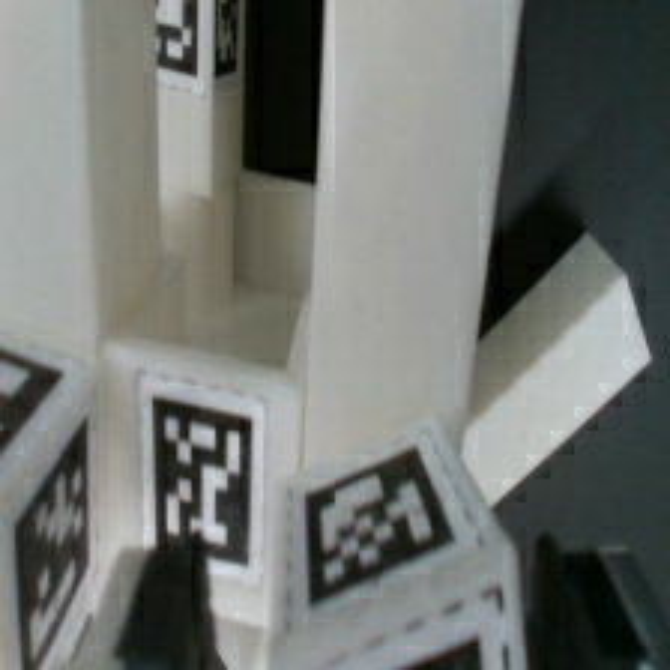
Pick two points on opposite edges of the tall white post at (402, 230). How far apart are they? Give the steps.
True span: about 3.2 cm
Endpoints: (316, 226), (489, 236)
Apparent span = sqrt((489 - 316)^2 + (236 - 226)^2) = 173 px
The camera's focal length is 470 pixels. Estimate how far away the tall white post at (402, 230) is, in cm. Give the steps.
Distance = focal length * true span / apparent span = 470 * 3.2 / 173 = 8.7 cm
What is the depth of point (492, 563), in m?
0.061
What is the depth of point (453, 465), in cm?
7.9
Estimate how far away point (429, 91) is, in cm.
8.2
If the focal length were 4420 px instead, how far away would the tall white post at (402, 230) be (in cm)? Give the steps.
Distance = focal length * true span / apparent span = 4420 * 3.2 / 173 = 81.8 cm
